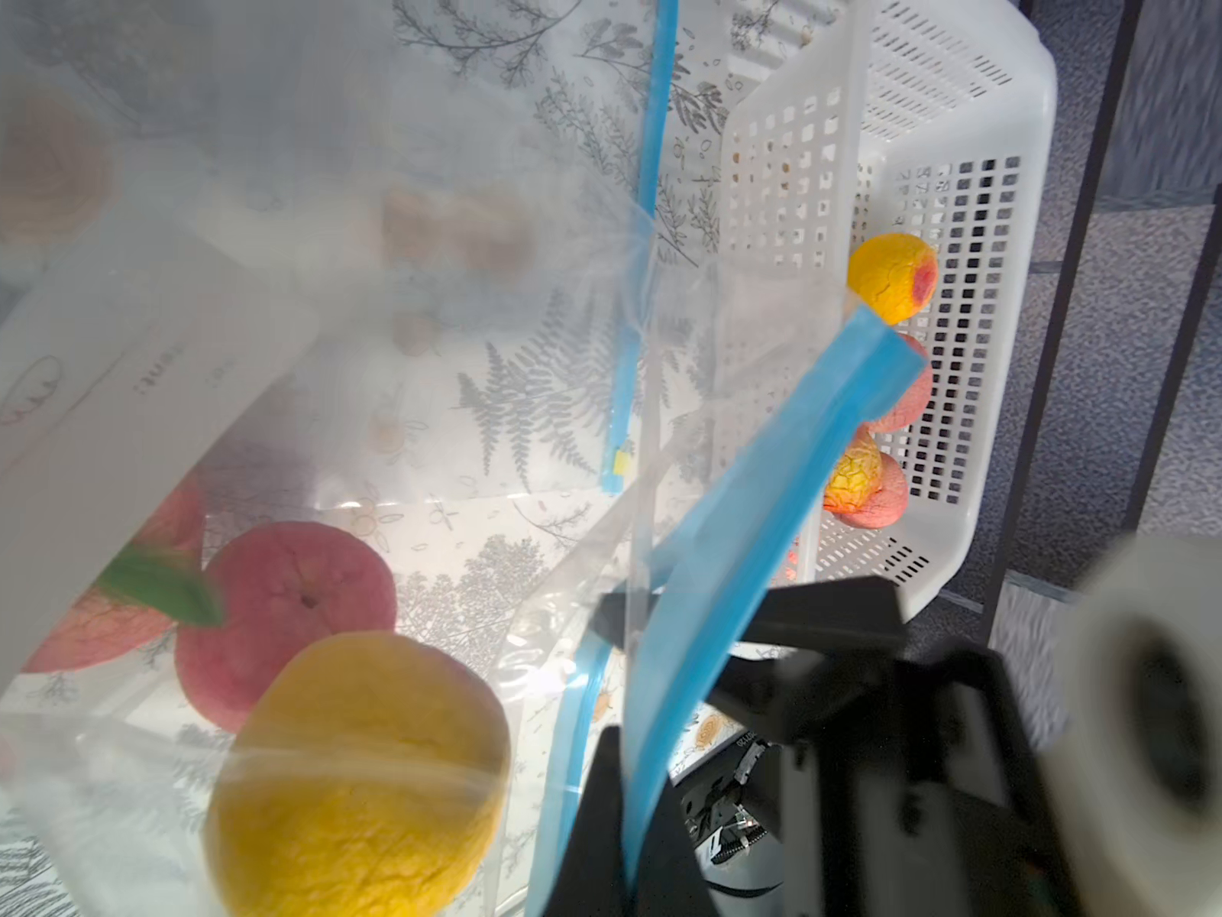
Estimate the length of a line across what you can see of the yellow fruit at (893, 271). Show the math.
Actual size ≈ 6.1 cm
Endpoints: (863, 242), (927, 303)
Size in pixels = sqrt((927 - 863)^2 + (303 - 242)^2) = 88 px
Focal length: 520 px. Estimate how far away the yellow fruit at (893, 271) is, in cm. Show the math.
Distance = focal length * actual size / size in pixels = 520 * 6.1 / 88 = 36.0 cm
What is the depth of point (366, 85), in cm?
19.0
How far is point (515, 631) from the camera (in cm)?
28.5
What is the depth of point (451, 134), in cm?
21.2
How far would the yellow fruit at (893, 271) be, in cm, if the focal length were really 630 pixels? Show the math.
Distance = focal length * actual size / size in pixels = 630 * 6.1 / 88 = 43.7 cm
